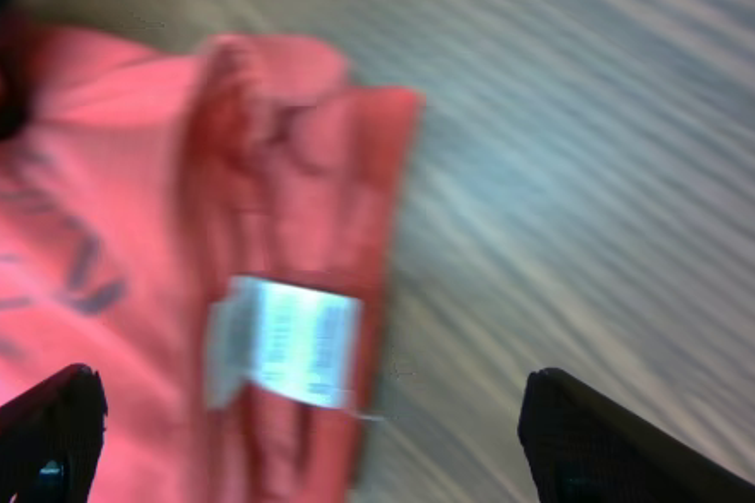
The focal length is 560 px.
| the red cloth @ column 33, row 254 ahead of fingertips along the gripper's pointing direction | 88 millimetres |
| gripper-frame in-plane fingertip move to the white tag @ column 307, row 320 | 2 millimetres left / 51 millimetres down |
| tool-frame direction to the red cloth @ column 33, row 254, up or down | Down |
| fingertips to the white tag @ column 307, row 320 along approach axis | 87 millimetres |
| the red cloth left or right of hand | Left |
